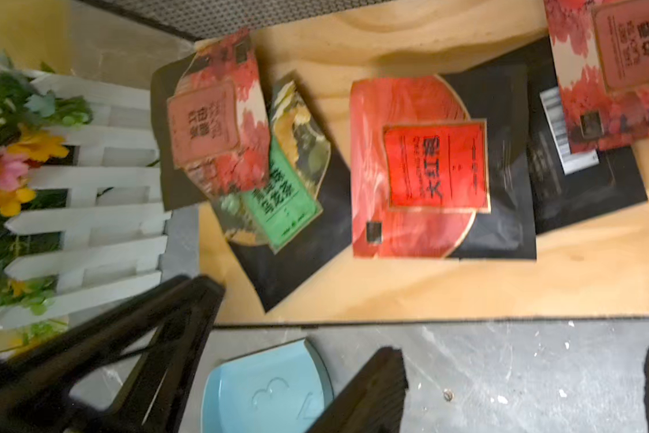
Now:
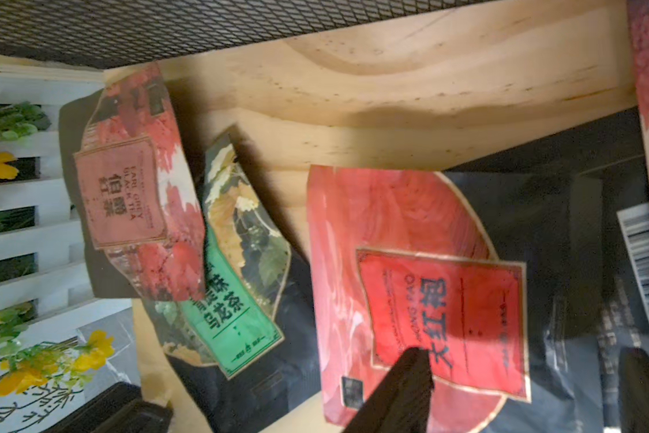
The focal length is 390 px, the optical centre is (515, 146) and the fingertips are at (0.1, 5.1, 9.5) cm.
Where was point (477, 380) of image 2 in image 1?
[458, 202]
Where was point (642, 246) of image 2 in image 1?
[554, 113]
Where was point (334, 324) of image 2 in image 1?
[364, 185]
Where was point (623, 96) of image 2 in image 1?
[541, 32]
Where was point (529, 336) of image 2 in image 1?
[489, 166]
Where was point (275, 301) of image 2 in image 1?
[318, 183]
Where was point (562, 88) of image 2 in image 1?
[508, 31]
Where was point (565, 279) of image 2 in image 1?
[509, 128]
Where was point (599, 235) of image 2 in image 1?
[526, 101]
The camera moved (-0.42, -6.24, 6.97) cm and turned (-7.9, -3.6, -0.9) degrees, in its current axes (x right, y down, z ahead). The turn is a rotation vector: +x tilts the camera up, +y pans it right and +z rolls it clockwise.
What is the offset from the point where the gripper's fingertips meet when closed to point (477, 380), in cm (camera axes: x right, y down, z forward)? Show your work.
In image 1: (458, 202)
Lens distortion: small
With the camera's turn undone = (458, 202) rotated by (7.9, 3.6, 0.9) degrees = (483, 147)
Shift in y = 147 - 380 = -233 px
Pixels from centre = 147 - 146 = 1 px
Depth = (focal length × move down - pixels from centre × move ahead) / shift = (390 × (-6.24) - 1 × 6.97) / (-233) = (-2433.6 - 6.97) / (-233) = -2440.57 / (-233) = 10.5 cm
Right of the camera ≈ -1.0 cm
Down from the camera ≈ 5.9 cm
Offset = (right, down, depth) - fingertips = (-1.0, 5.9, 10.5) - (0.1, 5.1, 9.5) = (-1.1, 0.8, 1.0) cm
Between the fingers? maybe
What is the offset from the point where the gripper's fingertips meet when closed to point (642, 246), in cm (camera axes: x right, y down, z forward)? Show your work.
In image 1: (554, 113)
Lens distortion: small
With the camera's turn undone = (554, 113) rotated by (7.9, 3.6, 0.9) degrees = (581, 58)
Shift in y = 58 - 246 = -188 px
Pixels from centre = 58 - 146 = -88 px
Depth = (focal length × move down - pixels from centre × move ahead) / shift = (390 × (-6.24) - (-88) × 6.97) / (-188) = (-2433.6 - (-613.36)) / (-188) = -1820.24 / (-188) = 9.7 cm
Right of the camera ≈ 3.1 cm
Down from the camera ≈ 2.3 cm
Offset = (right, down, depth) - fingertips = (3.1, 2.3, 9.7) - (0.1, 5.1, 9.5) = (3.0, -2.8, 0.2) cm
Between the fingers? no
